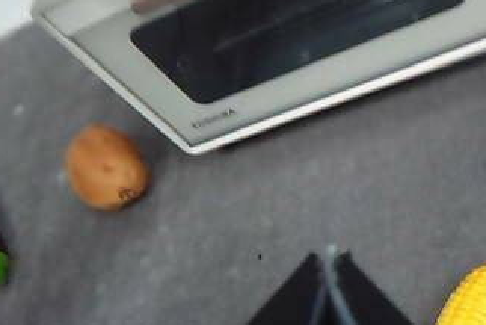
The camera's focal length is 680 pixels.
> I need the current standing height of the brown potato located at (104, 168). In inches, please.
2.1 in
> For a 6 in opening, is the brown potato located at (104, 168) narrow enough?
yes
